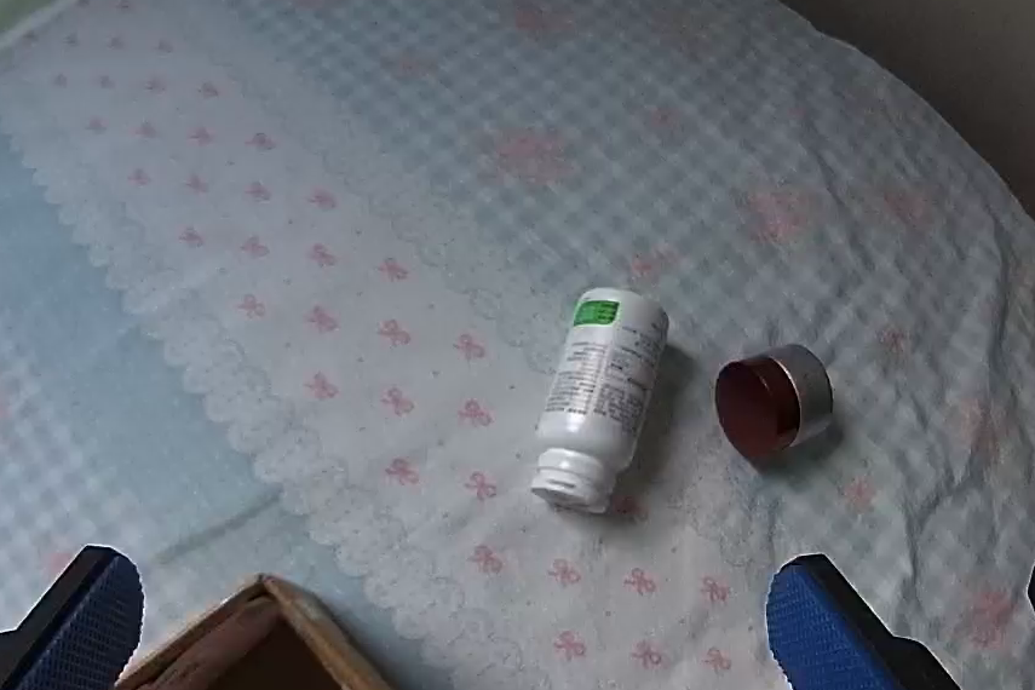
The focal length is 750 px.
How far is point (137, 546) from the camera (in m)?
0.347
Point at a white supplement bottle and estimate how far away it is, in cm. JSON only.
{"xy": [602, 383], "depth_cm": 34.7}
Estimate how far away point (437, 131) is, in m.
0.444
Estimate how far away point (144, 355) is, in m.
0.386
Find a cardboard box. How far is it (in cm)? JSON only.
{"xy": [265, 661], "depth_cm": 32.9}
